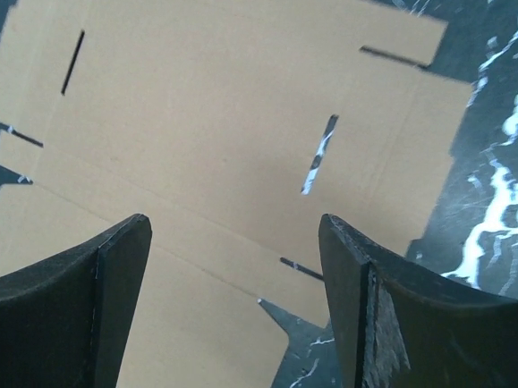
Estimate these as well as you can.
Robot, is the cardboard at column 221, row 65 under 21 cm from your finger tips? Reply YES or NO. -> YES
